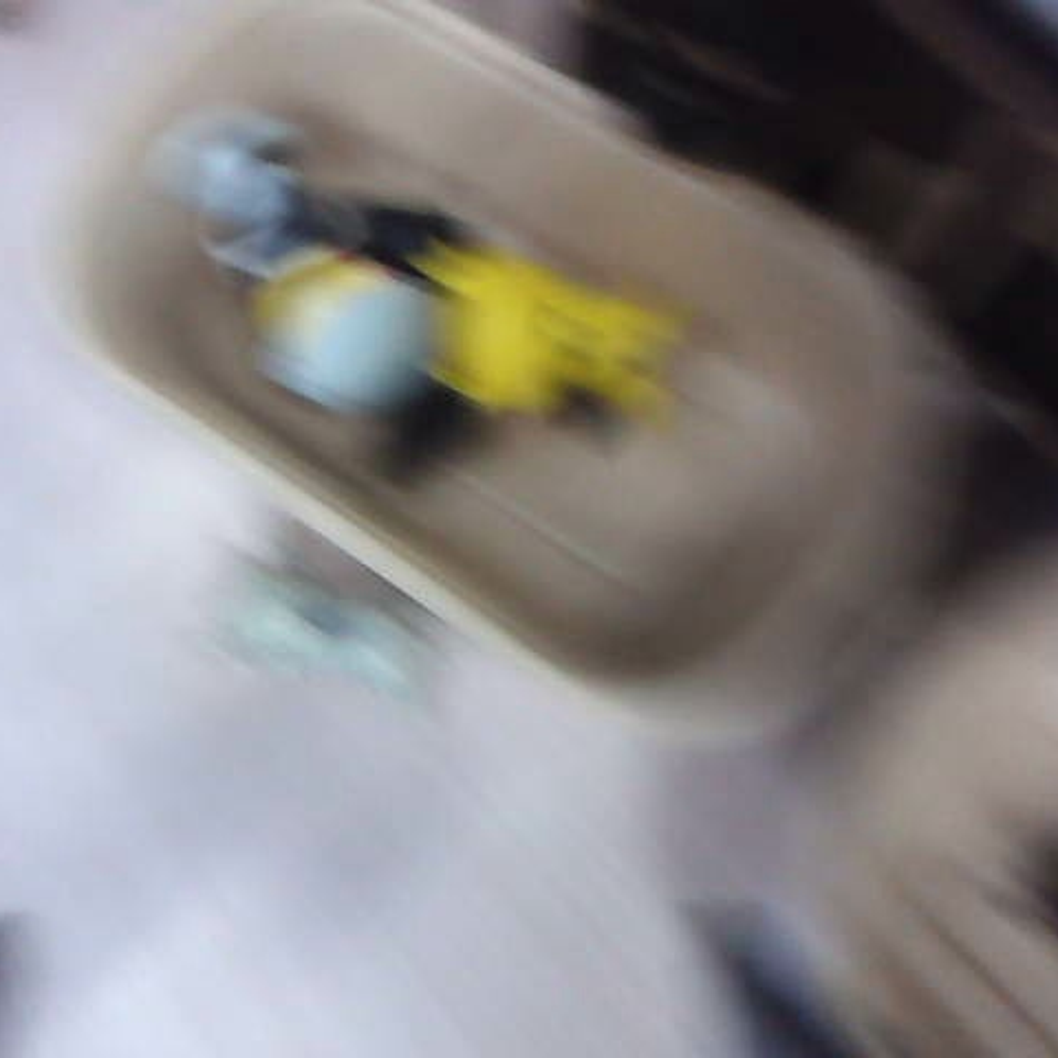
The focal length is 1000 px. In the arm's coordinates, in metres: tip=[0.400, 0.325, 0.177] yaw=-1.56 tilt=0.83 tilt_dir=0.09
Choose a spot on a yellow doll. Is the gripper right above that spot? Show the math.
Yellow doll: at (545, 340)
Going straight down, the gripper lands at: (481, 854)
Offset right in the picture ~ 0.016 m
Offset up in the picture ~ 0.112 m
Picture right, in the arm's axes = (cos(yaw), sin(yaw)) = (cos(-1.56), sin(-1.56)) = (0.011, -1.000)
Picture up, in the arm's axes = (-sin(yaw), cos(yaw)) = (1.000, 0.011)
Move = offset right * picture right + offset up * picture up = 0.016 * (0.011, -1.000) + 0.112 * (1.000, 0.011) = (0.112, -0.015) m
Goal = tip + move = (0.400, 0.325) + (0.112, -0.015) = (0.512, 0.310) m
Length of the move = sqrt(0.112**2 + (-0.015)**2) = 0.113 m
Lined up (within 0.02 m)? 0.113 >= 0.02, so no
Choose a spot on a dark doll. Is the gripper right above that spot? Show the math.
Dark doll: at (402, 234)
Going straight down, the gripper lands at: (481, 854)
Offset right in the picture ~ -0.017 m
Offset up in the picture ~ 0.138 m
Picture right, in the arm's axes = (cos(yaw), sin(yaw)) = (cos(-1.56), sin(-1.56)) = (0.011, -1.000)
Picture up, in the arm's axes = (-sin(yaw), cos(yaw)) = (1.000, 0.011)
Move = offset right * picture right + offset up * picture up = -0.017 * (0.011, -1.000) + 0.138 * (1.000, 0.011) = (0.138, 0.019) m
Goal = tip + move = (0.400, 0.325) + (0.138, 0.019) = (0.538, 0.344) m
Length of the move = sqrt(0.138**2 + 0.019**2) = 0.139 m
Lined up (within 0.02 m)? 0.139 >= 0.02, so no
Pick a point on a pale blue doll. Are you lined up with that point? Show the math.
Pale blue doll: at (344, 331)
Going straight down, the gripper lands at: (481, 854)
Offset right in the picture ~ -0.029 m
Offset up in the picture ~ 0.113 m
Picture right, in the arm's axes = (cos(yaw), sin(yaw)) = (cos(-1.56), sin(-1.56)) = (0.011, -1.000)
Picture up, in the arm's axes = (-sin(yaw), cos(yaw)) = (1.000, 0.011)
Move = offset right * picture right + offset up * picture up = -0.029 * (0.011, -1.000) + 0.113 * (1.000, 0.011) = (0.113, 0.030) m
Goal = tip + move = (0.400, 0.325) + (0.113, 0.030) = (0.513, 0.355) m
Length of the move = sqrt(0.113**2 + 0.030**2) = 0.117 m
Lined up (within 0.02 m)? 0.117 >= 0.02, so no
